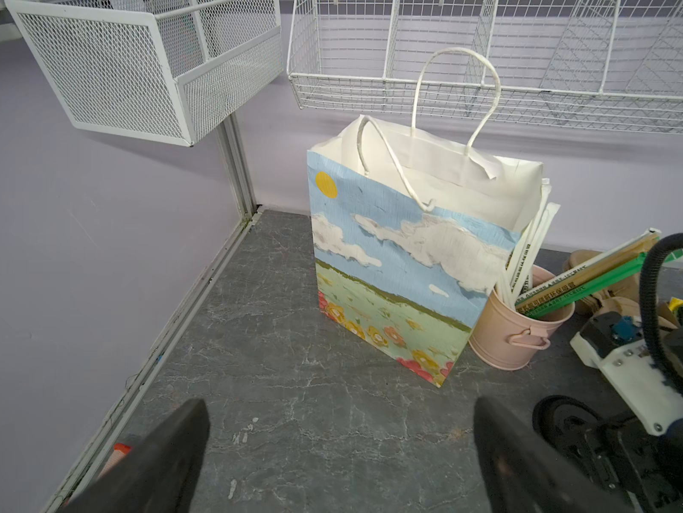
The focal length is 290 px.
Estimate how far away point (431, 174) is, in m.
0.35
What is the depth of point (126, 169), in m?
0.41
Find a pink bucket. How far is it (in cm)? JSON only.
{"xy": [507, 339], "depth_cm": 37.3}
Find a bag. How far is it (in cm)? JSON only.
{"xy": [390, 252], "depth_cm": 30.3}
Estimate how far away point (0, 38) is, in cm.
24.0
